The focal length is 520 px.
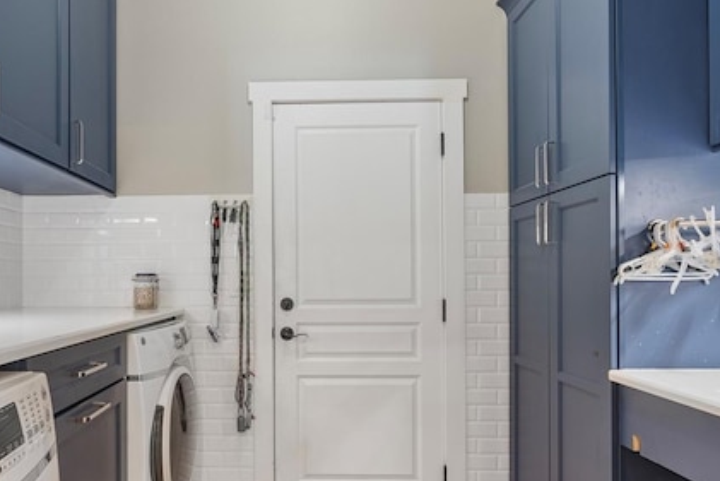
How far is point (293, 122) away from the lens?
2.42m

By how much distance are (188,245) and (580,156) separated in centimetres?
161

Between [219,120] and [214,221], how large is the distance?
477 mm

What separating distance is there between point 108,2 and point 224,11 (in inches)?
20.4

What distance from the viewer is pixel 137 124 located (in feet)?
7.72

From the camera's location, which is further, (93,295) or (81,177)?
(93,295)

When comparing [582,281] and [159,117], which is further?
[159,117]

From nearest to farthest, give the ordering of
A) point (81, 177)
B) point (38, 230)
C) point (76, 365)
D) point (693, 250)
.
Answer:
point (76, 365), point (693, 250), point (81, 177), point (38, 230)

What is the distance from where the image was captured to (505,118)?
8.35 feet

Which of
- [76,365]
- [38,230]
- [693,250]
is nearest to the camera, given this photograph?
[76,365]

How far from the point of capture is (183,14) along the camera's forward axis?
2411 mm

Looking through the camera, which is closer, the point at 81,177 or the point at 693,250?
the point at 693,250

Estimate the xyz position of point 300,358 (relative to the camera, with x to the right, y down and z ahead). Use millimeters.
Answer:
(-285, 549, 2355)

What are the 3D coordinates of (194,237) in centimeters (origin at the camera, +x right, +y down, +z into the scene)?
(-78, -2, 234)

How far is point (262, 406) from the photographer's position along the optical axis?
230 cm

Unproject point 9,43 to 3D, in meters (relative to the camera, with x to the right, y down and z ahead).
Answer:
(-1.04, -0.58, 1.45)

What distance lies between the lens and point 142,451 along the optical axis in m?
1.48

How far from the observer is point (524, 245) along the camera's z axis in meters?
2.32

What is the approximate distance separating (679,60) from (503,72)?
3.01 feet

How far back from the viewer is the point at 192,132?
2.38 metres

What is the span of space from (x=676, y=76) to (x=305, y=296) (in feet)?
5.04

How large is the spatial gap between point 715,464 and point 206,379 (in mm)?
1824

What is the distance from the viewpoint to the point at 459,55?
2.55m
